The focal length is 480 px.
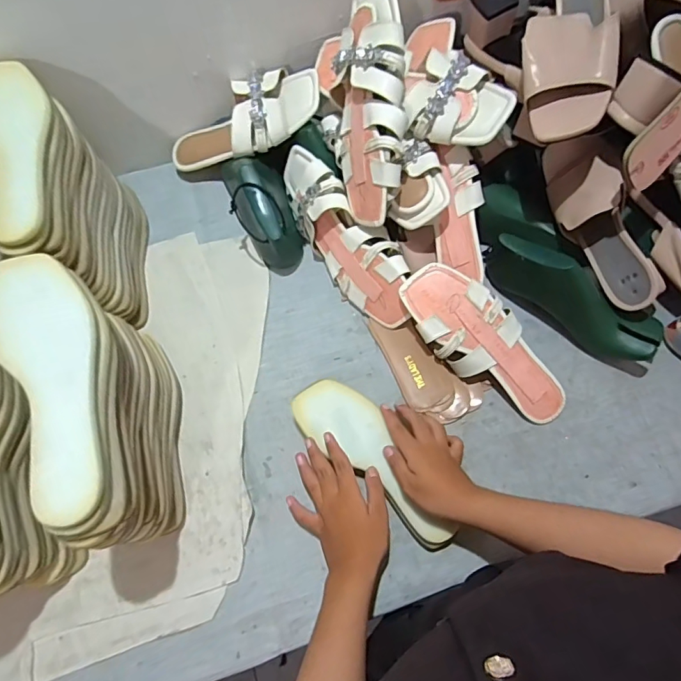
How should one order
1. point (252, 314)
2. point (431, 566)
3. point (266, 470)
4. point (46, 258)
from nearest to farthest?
point (46, 258) → point (431, 566) → point (266, 470) → point (252, 314)

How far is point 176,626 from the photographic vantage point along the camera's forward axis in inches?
20.82

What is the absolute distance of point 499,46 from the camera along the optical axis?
2.074 feet

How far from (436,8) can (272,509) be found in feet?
2.23

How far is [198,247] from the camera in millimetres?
702

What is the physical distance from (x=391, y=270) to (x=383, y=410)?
173mm

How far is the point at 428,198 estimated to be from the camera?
0.58 metres

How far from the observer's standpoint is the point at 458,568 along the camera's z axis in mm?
514

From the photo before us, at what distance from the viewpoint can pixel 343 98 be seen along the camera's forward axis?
1.970 feet

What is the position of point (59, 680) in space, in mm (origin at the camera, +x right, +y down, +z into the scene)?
(-285, 351, 519)

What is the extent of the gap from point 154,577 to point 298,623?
0.17 meters

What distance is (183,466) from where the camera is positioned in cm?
59.4

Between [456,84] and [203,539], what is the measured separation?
593 millimetres

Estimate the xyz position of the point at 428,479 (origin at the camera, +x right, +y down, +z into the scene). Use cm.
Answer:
(9.4, 14.7, 49.5)

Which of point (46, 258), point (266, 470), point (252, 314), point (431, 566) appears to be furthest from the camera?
point (252, 314)

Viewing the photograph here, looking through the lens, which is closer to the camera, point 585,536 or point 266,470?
point 585,536

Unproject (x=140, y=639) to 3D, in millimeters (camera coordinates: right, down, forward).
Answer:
(-210, 321, 530)

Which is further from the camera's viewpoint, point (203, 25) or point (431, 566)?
point (203, 25)

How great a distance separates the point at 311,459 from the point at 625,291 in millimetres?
420

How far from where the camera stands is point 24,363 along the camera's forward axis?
43.0 cm

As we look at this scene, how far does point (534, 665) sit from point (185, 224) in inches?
26.77

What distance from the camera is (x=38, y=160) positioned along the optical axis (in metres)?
0.53

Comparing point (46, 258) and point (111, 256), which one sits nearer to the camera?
point (46, 258)
